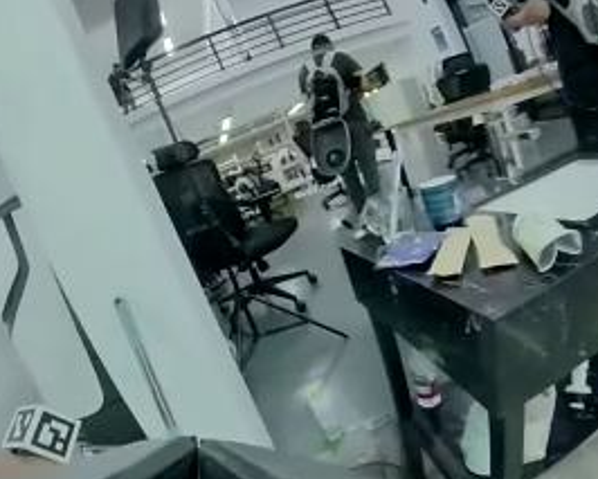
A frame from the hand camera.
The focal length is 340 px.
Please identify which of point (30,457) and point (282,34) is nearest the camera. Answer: Point (30,457).
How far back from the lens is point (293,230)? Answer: 202 cm.
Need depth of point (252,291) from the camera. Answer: 202 cm.
